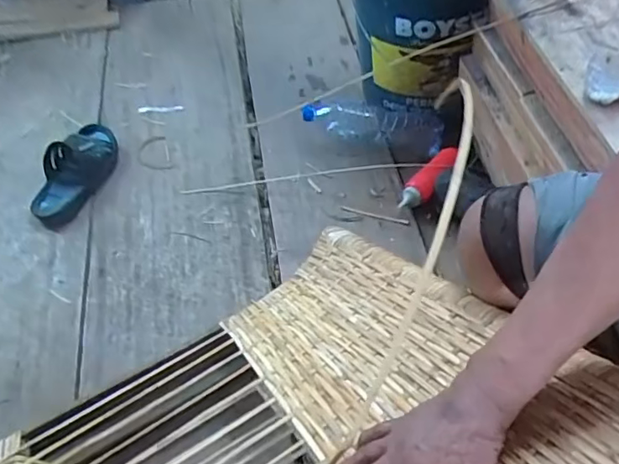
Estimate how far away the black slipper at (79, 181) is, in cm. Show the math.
Edges: (108, 127), (33, 215)
Real size parallel to the image plane ≈ 22.0 cm
Apparent size = sqrt((108 - 33)^2 + (215 - 127)^2) = 116 px
Focal length ≈ 550 px
Distance from the camera = focal length * real size / apparent size = 550 * 22.0 / 116 = 104.3 cm
